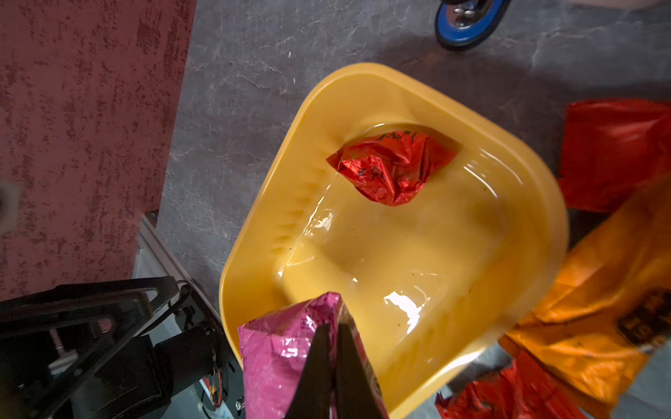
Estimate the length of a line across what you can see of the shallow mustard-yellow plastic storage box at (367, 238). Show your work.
Physical span ~ 17.2 cm
Edge pixels: (261, 188), (523, 313)
Span in pixels = sqrt((523 - 261)**2 + (313 - 188)**2) = 290 px
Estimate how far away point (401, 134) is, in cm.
17.1
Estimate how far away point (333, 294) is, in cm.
10.2
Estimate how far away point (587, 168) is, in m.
0.125
